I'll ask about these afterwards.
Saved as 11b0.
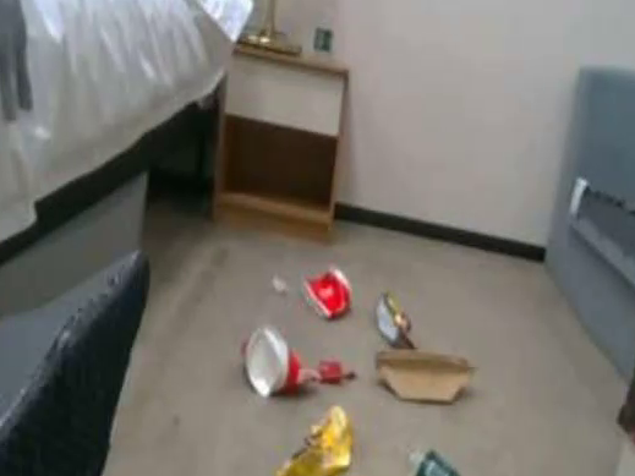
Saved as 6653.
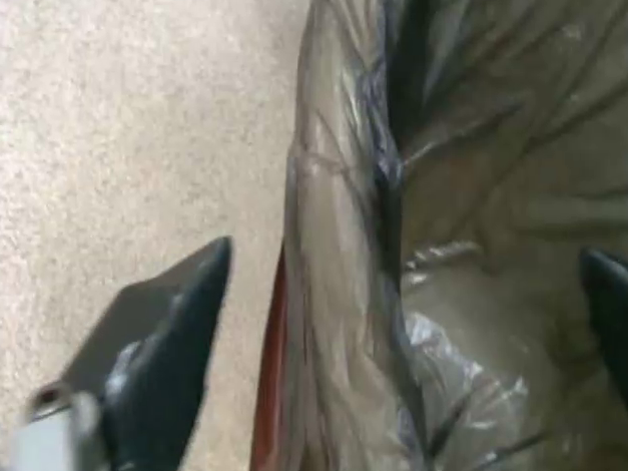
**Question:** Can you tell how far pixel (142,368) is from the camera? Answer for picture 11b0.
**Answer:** approx. 1.086 m

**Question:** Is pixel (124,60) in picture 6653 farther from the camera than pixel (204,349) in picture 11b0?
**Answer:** nope

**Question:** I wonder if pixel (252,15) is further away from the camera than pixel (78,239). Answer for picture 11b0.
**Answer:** yep

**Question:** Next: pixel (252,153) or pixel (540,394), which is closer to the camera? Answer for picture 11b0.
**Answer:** pixel (540,394)

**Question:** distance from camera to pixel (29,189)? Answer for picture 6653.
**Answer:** approx. 0.294 m

